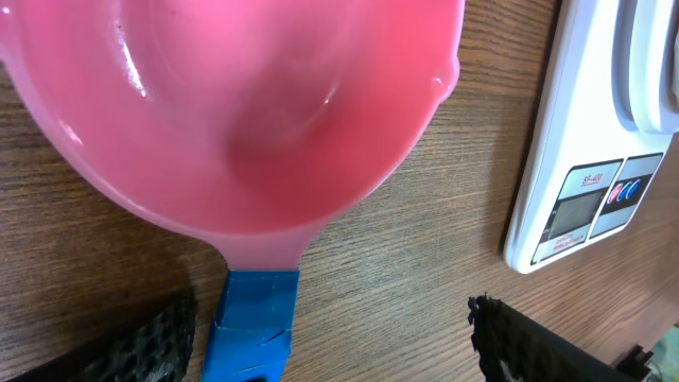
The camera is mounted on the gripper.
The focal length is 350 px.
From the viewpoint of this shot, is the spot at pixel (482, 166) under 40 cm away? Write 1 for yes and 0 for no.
1

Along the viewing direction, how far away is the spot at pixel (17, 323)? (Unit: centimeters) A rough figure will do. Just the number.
8

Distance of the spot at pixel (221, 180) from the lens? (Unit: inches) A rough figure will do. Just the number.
3

